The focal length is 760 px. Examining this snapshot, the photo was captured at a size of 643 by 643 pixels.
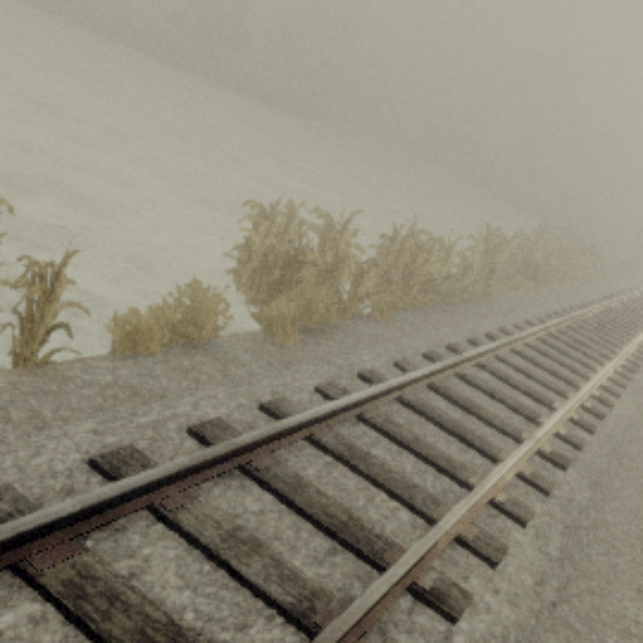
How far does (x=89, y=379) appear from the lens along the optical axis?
683 centimetres

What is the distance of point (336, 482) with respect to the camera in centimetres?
651

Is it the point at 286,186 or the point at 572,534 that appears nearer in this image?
the point at 572,534

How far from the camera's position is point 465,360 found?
10785 millimetres

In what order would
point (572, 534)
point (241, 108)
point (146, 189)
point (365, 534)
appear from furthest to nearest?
point (241, 108) → point (146, 189) → point (572, 534) → point (365, 534)

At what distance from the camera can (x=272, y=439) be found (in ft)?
21.2

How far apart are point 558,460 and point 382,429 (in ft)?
8.33

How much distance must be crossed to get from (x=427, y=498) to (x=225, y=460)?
187 cm

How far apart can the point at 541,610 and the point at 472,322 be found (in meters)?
8.56

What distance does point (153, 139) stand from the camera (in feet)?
73.7

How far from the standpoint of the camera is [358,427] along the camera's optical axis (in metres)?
7.64

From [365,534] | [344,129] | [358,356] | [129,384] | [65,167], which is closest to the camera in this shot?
[365,534]

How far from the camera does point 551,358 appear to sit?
13.6m

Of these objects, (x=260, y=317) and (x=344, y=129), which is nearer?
(x=260, y=317)

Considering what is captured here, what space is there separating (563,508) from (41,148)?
41.9ft

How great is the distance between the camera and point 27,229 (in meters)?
11.7

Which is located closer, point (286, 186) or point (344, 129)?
point (286, 186)

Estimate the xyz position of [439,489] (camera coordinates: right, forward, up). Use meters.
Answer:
(1.13, 7.11, -1.54)

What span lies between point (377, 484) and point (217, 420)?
4.73 ft

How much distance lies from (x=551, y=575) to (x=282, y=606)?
292cm

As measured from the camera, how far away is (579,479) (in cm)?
876

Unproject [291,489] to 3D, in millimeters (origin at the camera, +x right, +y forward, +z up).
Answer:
(-175, 5999, -1248)
